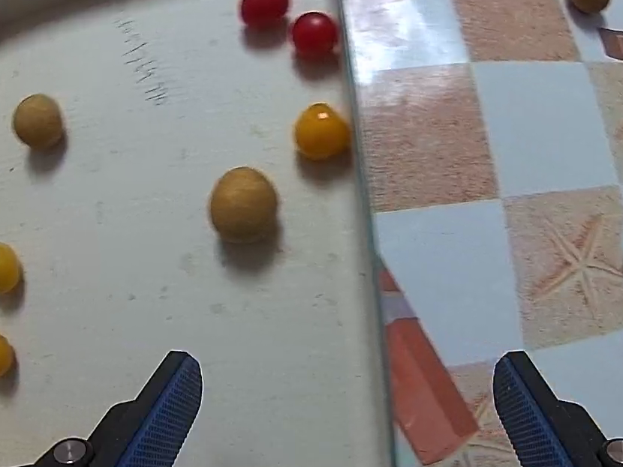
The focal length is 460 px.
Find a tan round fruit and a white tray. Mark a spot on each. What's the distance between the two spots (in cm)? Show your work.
Tan round fruit: pixel (245, 200), depth ~ 16.2 cm
White tray: pixel (127, 28), depth ~ 20.1 cm
Offset in the image plane ~ 12.0 cm
Depth offset = 20.1 - 16.2 = 3.9 cm
Total distance = sqrt(offset in the image plane**2 + depth offset**2) = sqrt(12.0**2 + 3.9**2) = 12.6 cm
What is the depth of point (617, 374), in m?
0.177
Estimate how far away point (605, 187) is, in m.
0.192
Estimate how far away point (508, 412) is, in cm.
10.2
